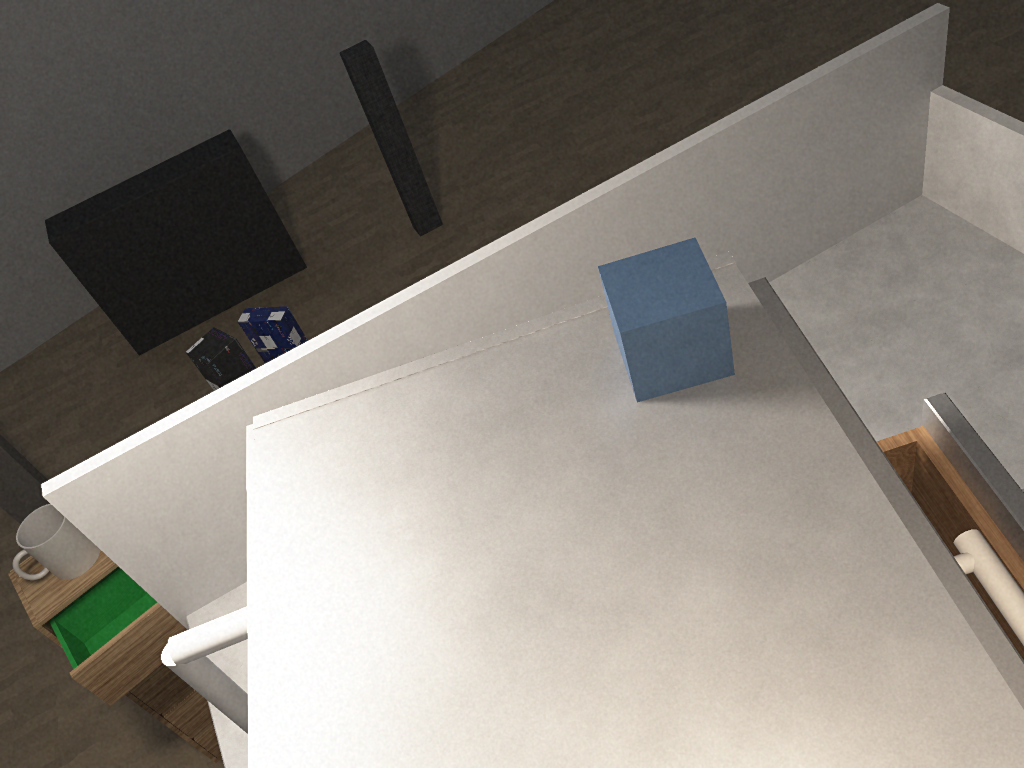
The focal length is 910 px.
Q1. Now find how far point <649, 263> is from the cube near <668, 319>.
A1. Approx. 33 millimeters

Q2. Now find how far point <160, 79> is from point <133, 345>.
A2. Approx. 929 millimeters

Q3. Now find how far point <419, 351> is from point <96, 254>.
A3. Approx. 2145 millimeters

Q4. Now find how far point <320, 483> is from point <1005, 684>.
A4. Approx. 256 millimeters

Q5. What's the depth to point <160, 79>?
A5. Approx. 3162 millimeters

Q6. Please report the distance between the lens and the cube near <668, 319>.
A6. Approx. 337 millimeters

Q7. Let me know the depth of point <96, 254>.
A7. Approx. 2839 millimeters

Q8. distance from camera to point <133, 345>?
A8. Approx. 3078 millimeters

